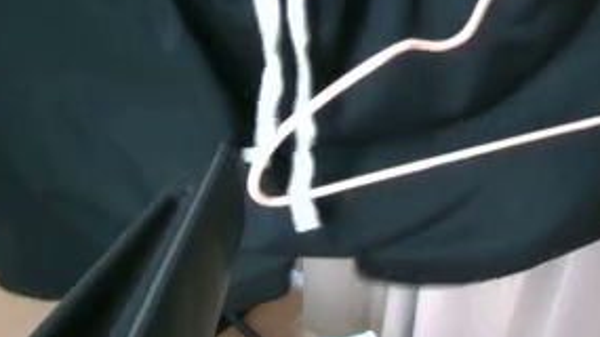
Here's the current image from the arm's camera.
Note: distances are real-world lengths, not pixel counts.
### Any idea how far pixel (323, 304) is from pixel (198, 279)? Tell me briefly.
1.202 meters

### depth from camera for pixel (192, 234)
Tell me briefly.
I'd estimate 0.119 meters.

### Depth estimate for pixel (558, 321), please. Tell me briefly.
That's 0.781 meters.

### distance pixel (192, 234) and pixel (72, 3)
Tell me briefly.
Around 0.361 meters, point to point.

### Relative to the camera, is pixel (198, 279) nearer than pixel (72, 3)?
Yes

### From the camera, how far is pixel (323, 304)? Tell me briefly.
Around 1.297 meters.

